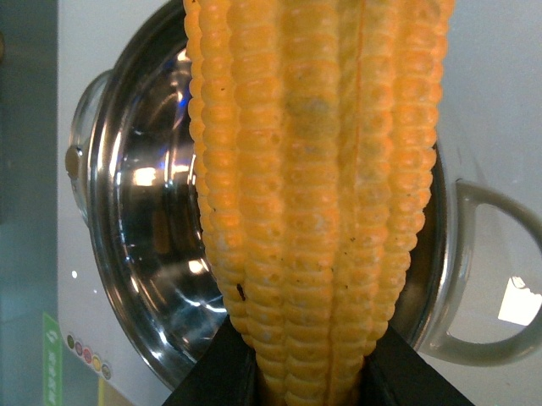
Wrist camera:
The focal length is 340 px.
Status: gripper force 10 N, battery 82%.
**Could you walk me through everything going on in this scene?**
A yellow-orange ear of corn is held up close to the camera, with dark gripper fingers at the bottom edge. Behind it is a shiny metal pan or bowl with handles on a pale surface. A green label and a row of small colored dots show at the lower left.

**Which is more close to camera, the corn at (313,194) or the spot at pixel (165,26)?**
The corn at (313,194).

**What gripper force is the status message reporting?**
10 N

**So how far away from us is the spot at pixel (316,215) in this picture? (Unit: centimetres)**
5.9 cm.

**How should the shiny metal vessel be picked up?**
By its side handles.

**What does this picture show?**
An ear of corn is held in dark gripper fingers above a shiny metal pan or bowl on a light-colored surface.

